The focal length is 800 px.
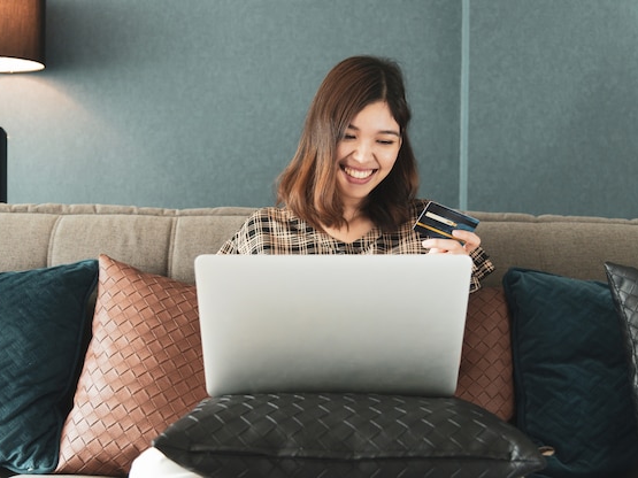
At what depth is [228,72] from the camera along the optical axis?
2771 millimetres

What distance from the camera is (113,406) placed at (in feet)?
4.94

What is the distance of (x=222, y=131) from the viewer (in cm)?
278

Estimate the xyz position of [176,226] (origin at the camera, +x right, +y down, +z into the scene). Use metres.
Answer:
(-0.33, -0.03, 1.87)

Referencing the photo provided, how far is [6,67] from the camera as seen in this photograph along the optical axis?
2669 mm

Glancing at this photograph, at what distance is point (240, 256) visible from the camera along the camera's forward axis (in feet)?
3.40

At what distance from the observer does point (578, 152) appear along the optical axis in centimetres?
268

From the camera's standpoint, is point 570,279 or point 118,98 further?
point 118,98

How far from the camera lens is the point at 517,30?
262 cm

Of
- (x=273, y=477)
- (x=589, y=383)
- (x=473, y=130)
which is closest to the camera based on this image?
(x=273, y=477)

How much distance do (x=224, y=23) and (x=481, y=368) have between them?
1.69 meters

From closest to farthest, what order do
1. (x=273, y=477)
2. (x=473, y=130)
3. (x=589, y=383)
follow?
(x=273, y=477), (x=589, y=383), (x=473, y=130)

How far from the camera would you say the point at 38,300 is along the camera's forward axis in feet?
5.32

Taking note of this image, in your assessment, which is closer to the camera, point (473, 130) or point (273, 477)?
point (273, 477)

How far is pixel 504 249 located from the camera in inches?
71.7

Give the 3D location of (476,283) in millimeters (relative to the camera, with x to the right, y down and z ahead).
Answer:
(333, 94, 1705)

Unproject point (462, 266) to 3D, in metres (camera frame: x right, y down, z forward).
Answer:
(0.19, 0.04, 1.04)

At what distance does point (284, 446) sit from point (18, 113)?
218 centimetres

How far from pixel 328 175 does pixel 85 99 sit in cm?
137

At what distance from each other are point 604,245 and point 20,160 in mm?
1978

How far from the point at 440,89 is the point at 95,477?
1792 millimetres

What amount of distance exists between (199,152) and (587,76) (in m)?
1.33

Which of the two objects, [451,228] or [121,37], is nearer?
[451,228]
